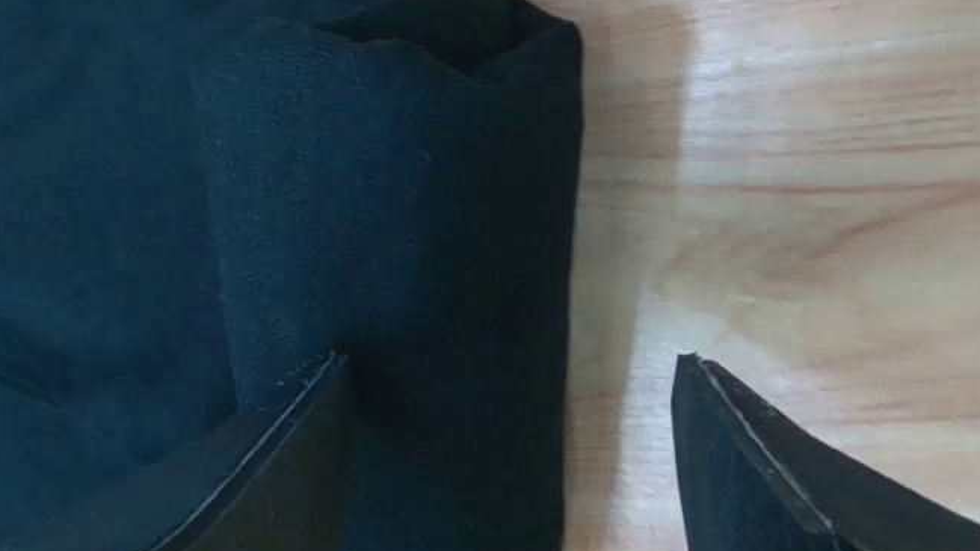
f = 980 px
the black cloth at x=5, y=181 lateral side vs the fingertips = left
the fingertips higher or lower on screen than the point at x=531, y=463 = higher
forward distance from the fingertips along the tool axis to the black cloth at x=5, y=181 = 3 in
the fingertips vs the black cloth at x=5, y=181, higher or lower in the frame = lower
